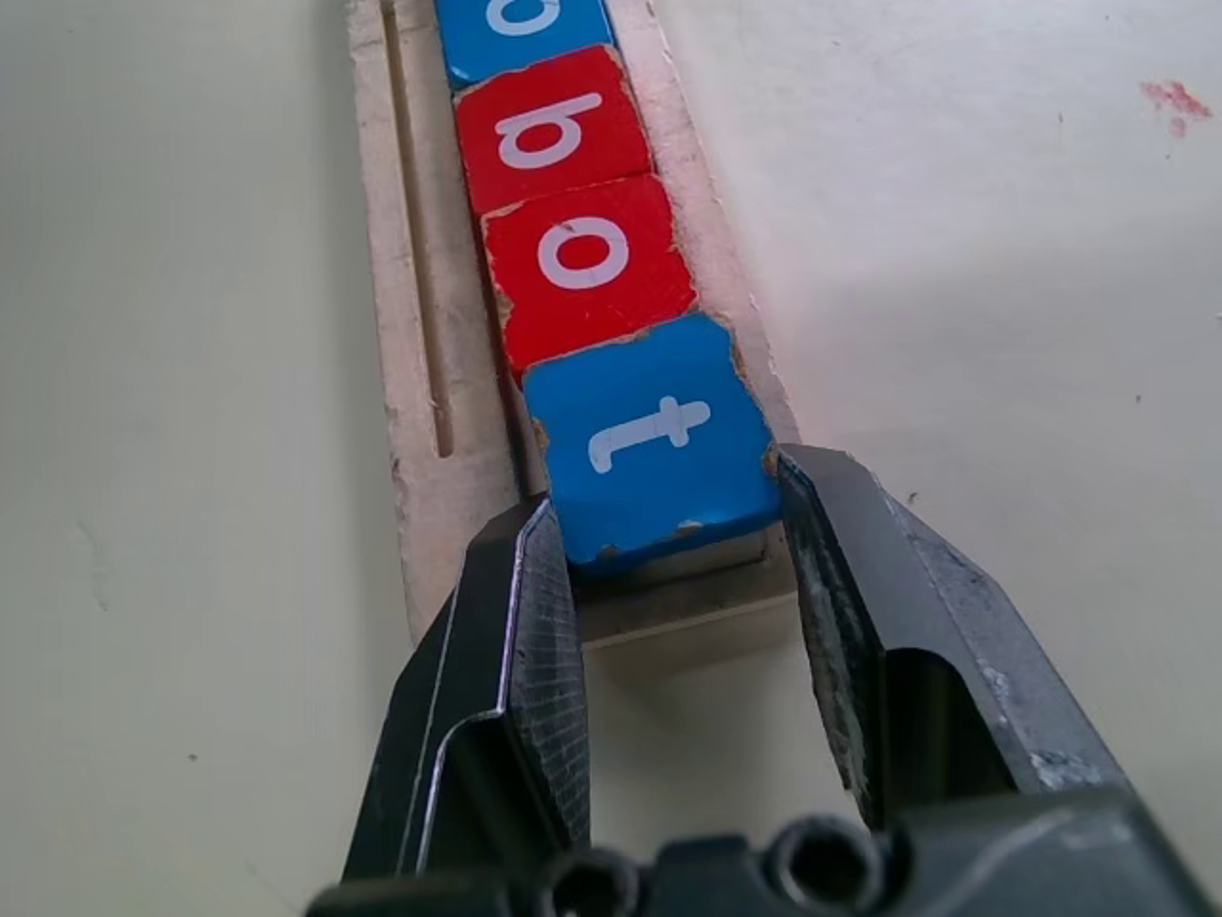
Which object lies further away from the lens, the tile near (x=554, y=125) or the blue block near (x=655, y=438)? Answer in a sentence. The tile, it's more distant.
Not the length, the width: how wide is the blue block near (x=655, y=438)? Tell me briefly. Something like 0.028 meters.
Tell me how wide the tile near (x=554, y=125) is. Tell me briefly. Looks like 0.029 meters.
The tile near (x=554, y=125) is how far from the blue block near (x=655, y=438)? Answer in a sentence. I get 0.060 meters.
